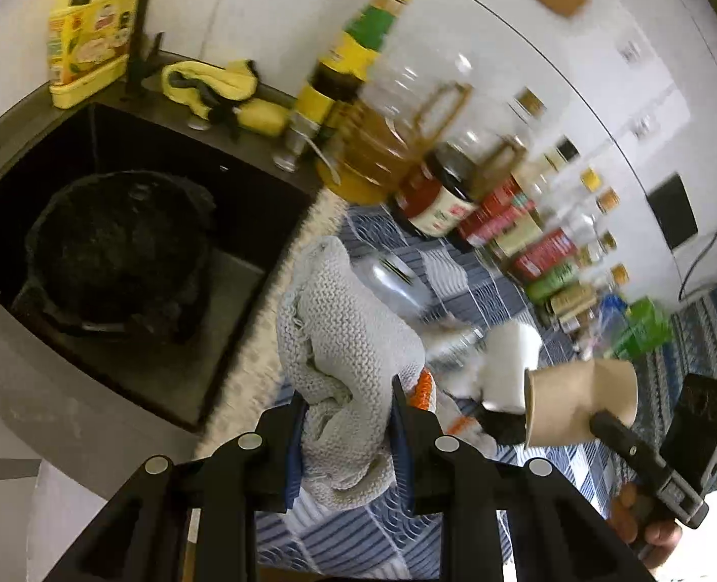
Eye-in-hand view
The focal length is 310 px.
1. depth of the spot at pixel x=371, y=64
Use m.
Maybe 0.303 m.
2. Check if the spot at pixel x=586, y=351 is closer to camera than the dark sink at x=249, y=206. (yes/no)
no
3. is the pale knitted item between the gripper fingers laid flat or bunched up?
Bunched up
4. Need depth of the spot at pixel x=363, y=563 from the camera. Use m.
0.198 m, roughly.
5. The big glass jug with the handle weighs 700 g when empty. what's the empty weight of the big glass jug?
The glass jug weighs 700 g when empty.
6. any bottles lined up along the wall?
Yes, there is a row of bottles along the wall.
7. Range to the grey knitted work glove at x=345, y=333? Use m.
0.088 m or so.
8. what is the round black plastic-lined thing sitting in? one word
Sink
